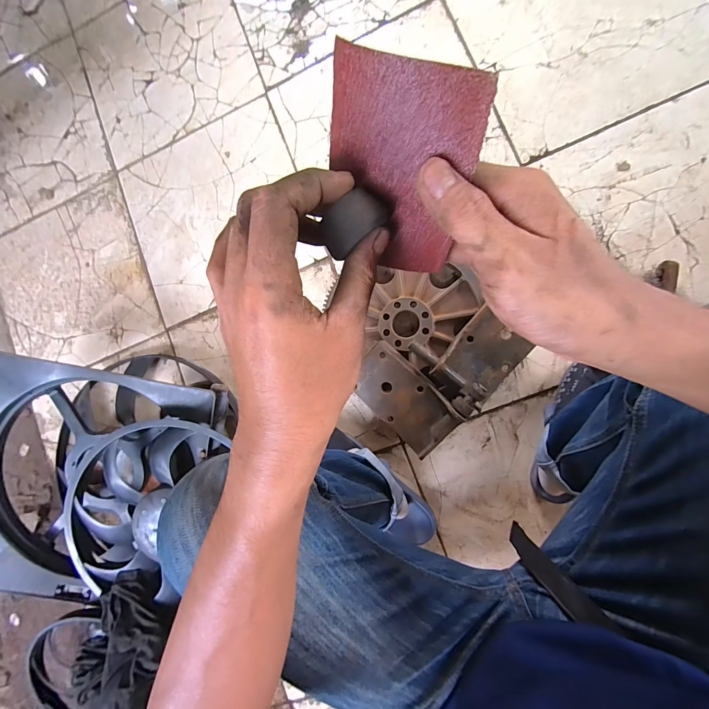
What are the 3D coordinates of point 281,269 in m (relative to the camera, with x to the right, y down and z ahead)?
(-0.029, -0.034, 0.137)

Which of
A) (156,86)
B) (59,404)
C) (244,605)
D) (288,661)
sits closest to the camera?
(244,605)

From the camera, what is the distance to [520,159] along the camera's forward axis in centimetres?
63.4

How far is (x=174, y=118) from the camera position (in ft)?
2.547

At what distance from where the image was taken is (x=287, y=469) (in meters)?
0.162

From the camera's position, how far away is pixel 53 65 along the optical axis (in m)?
0.834

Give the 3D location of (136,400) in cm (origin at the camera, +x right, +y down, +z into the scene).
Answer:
(-46.6, 9.8, 72.9)

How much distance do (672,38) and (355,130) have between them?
2.723 feet

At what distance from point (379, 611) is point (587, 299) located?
0.289 meters

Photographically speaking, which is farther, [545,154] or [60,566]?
[60,566]

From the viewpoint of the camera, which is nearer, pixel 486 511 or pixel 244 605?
pixel 244 605

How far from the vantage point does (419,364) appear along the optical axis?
62.3cm

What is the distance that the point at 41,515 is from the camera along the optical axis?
793 mm

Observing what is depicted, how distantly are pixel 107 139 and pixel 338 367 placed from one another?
1.008 m

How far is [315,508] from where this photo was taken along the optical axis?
0.287 meters

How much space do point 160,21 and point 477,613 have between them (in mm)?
1253

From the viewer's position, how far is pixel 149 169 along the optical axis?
78.5 centimetres

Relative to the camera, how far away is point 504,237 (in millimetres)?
133

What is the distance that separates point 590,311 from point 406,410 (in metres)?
0.488

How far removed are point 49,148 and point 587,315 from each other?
1185 millimetres

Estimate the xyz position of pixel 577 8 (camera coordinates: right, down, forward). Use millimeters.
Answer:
(401, -624, 614)

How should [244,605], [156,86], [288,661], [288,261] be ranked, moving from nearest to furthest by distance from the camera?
1. [288,261]
2. [244,605]
3. [288,661]
4. [156,86]

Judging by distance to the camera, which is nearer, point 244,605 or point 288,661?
point 244,605
